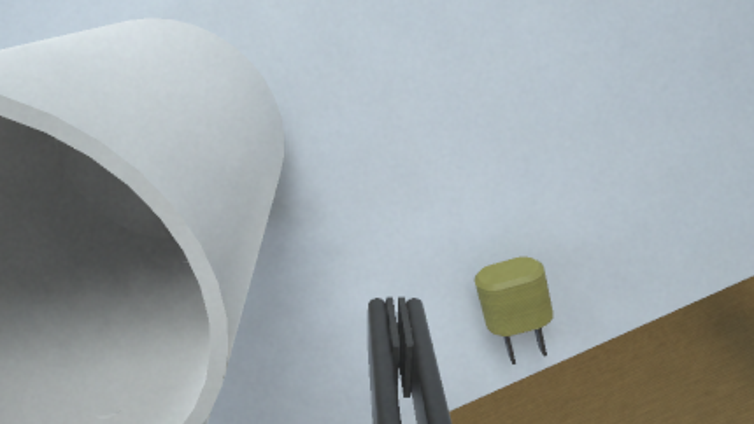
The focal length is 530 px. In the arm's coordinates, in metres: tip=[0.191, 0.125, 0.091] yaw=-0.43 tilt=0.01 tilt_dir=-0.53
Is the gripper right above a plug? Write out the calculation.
Plug: pixel (514, 300)
Spot straight below the gripper: (366, 158)
Error right in the image ≈ 0.055 m
Error up in the image ≈ -0.051 m
Image right, in the arm's axes = (cos(yaw), sin(yaw)) = (cos(-0.43), sin(-0.43)) = (0.909, -0.417)
Image up, in the arm's axes = (-sin(yaw), cos(yaw)) = (0.417, 0.909)
Move = error right * image right + error up * image up = 0.055 * (0.909, -0.417) + (-0.051) * (0.417, 0.909) = (0.029, -0.069) m
New position = tip + move = (0.191, 0.125) + (0.029, -0.069) = (0.220, 0.056) m
Distance to move = sqrt(0.029^2 + (-0.069)^2) = 0.075 m
Lined up (within 0.02 m)? 0.075 >= 0.02, so no
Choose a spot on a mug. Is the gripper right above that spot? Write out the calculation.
Mug: pixel (7, 258)
Spot straight below the gripper: (366, 158)
Error right in the image ≈ -0.103 m
Error up in the image ≈ -0.012 m
Image right, in the arm's axes = (cos(yaw), sin(yaw)) = (cos(-0.43), sin(-0.43)) = (0.909, -0.417)
Image up, in the arm's axes = (-sin(yaw), cos(yaw)) = (0.417, 0.909)
Move = error right * image right + error up * image up = -0.103 * (0.909, -0.417) + (-0.012) * (0.417, 0.909) = (-0.099, 0.032) m
New position = tip + move = (0.191, 0.125) + (-0.099, 0.032) = (0.092, 0.157) m
Distance to move = sqrt((-0.099)^2 + 0.032^2) = 0.104 m
Lined up (within 0.02 m)? 0.104 >= 0.02, so no
